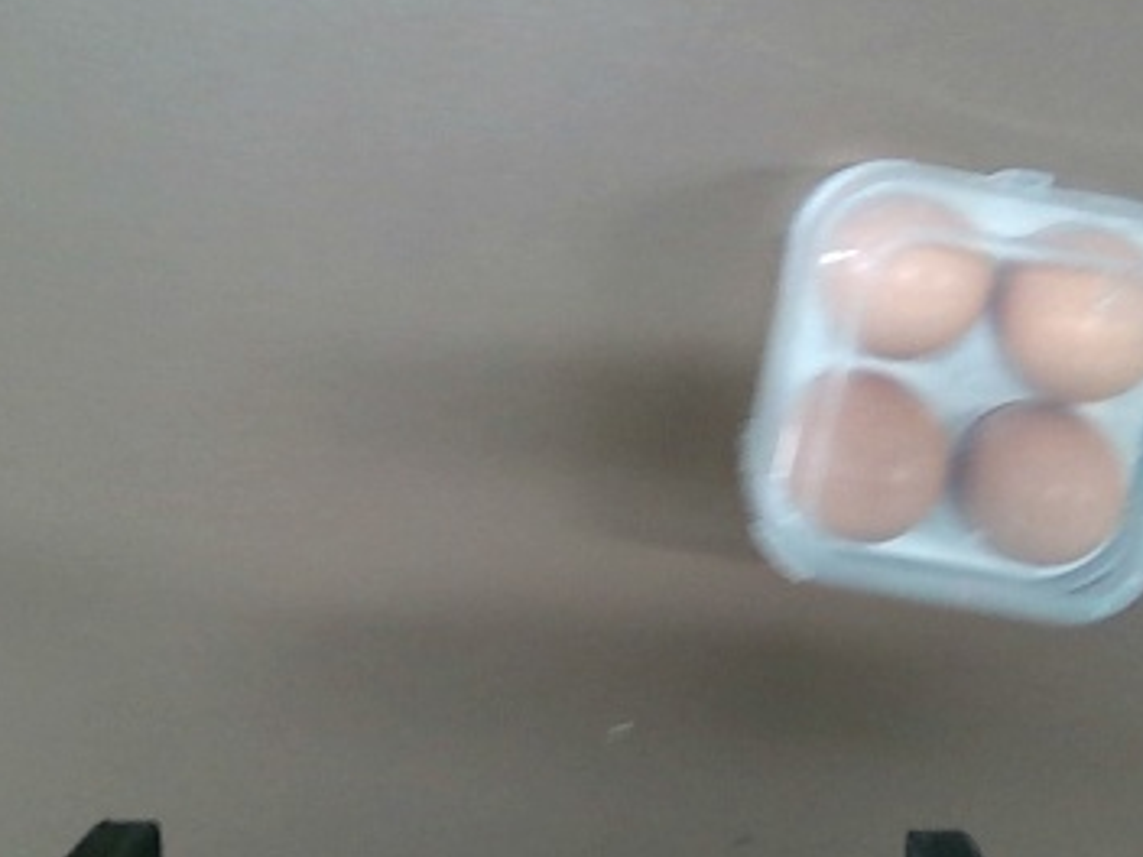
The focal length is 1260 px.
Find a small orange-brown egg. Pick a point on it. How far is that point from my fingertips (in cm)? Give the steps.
Where the fingertips would meet: at (538, 853), depth ≈ 16.4 cm
Small orange-brown egg: at (1047, 485), depth ≈ 30.3 cm
Ahead = object depth - fingertip depth = 30.3 - 16.4 = 13.9 cm
Right of the fingertips ≈ 11.4 cm
Down from the fingertips ≈ -3.6 cm
Distance = √(ahead² + right² + down²) = √(13.9² + 11.4² + (-3.6)²) = 18.3 cm
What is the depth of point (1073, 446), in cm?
30.2
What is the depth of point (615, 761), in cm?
37.3
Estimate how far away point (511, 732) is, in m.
0.371
